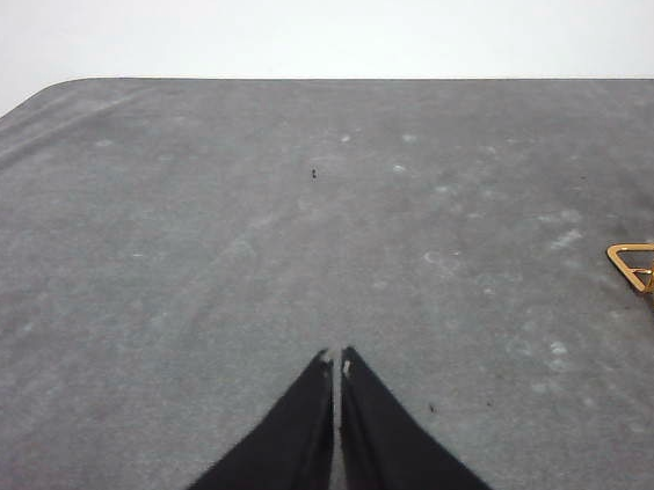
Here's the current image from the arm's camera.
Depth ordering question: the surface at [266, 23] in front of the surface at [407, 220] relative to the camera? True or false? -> false
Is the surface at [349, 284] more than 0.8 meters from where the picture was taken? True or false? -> false
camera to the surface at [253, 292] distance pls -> 0.334 meters
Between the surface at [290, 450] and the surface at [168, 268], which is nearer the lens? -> the surface at [290, 450]
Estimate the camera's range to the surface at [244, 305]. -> 0.323 meters
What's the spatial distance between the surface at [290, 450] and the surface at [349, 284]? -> 0.259 meters
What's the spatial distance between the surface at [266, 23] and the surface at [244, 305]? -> 0.479 meters
